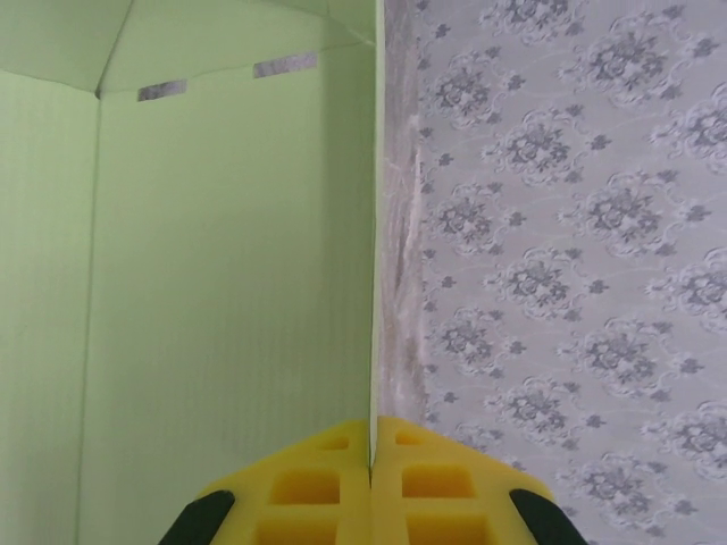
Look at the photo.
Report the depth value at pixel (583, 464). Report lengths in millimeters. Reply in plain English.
The z-distance from the camera to pixel (583, 464) is 385 mm.
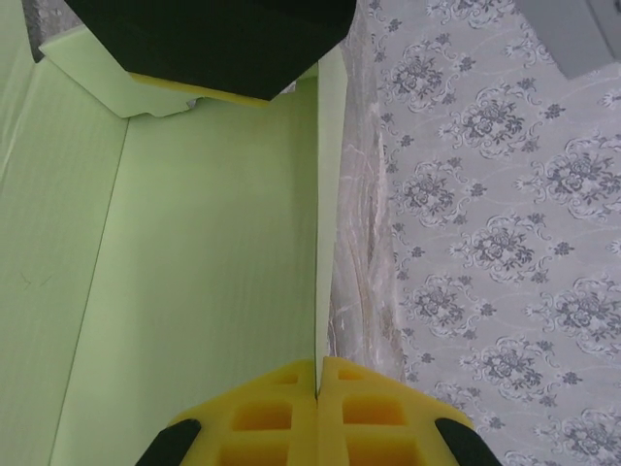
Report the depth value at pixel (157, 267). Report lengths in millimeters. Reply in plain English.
The z-distance from the camera to pixel (157, 267) is 154 mm.
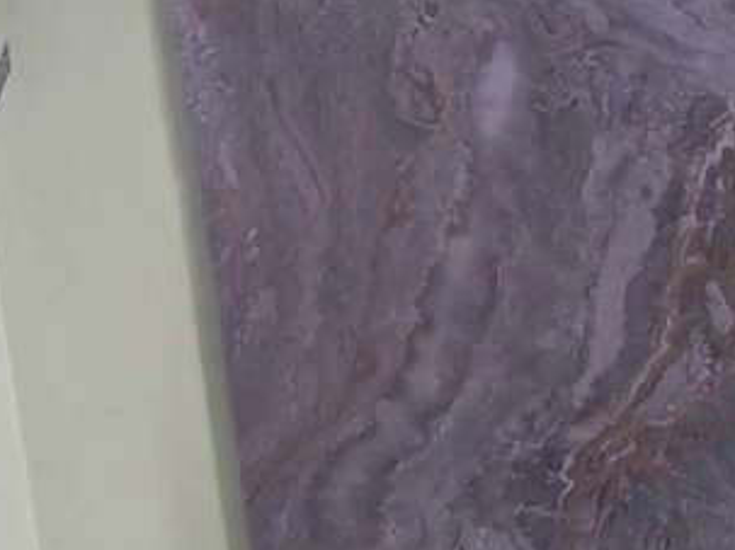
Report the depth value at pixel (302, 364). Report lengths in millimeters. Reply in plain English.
The z-distance from the camera to pixel (302, 364) is 274 mm.
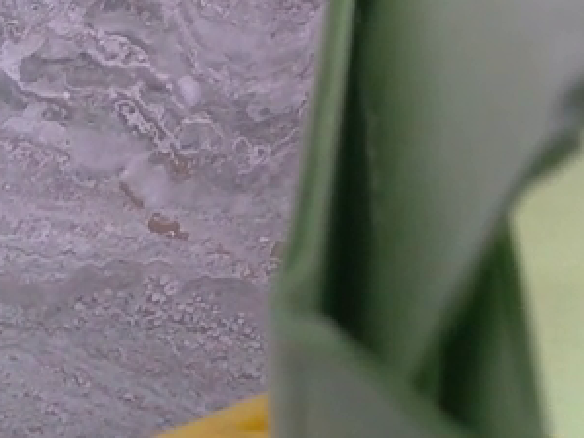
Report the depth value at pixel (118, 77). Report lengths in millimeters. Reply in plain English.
The z-distance from the camera to pixel (118, 77) is 240 mm.
